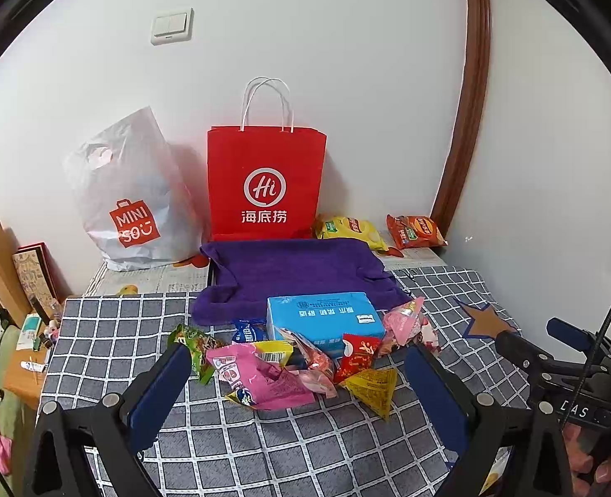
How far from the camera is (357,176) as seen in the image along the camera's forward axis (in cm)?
65.8

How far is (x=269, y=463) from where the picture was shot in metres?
0.197

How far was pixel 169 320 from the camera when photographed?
35.1 cm

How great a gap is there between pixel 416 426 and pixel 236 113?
645 millimetres

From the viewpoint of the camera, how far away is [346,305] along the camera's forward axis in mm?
359

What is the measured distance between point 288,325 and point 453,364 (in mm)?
284

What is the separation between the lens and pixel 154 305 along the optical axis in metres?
0.371

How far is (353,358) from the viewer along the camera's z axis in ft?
0.991

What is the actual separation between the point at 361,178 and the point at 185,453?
2.268 feet

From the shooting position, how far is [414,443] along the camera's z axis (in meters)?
0.225

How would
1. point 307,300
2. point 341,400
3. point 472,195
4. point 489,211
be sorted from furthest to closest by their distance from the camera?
point 472,195, point 489,211, point 307,300, point 341,400

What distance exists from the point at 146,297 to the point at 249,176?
0.979 feet

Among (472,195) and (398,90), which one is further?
(472,195)

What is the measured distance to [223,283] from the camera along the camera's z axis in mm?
448

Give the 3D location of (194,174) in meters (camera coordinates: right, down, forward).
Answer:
(-0.255, -0.175, 0.536)

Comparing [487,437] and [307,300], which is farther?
[307,300]

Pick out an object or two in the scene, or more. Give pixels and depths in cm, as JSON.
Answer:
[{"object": "blue box", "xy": [325, 321], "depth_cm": 32.9}, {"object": "purple towel", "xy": [299, 270], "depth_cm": 52.4}]

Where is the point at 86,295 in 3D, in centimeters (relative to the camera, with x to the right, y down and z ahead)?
(-44.6, 8.3, 37.0)
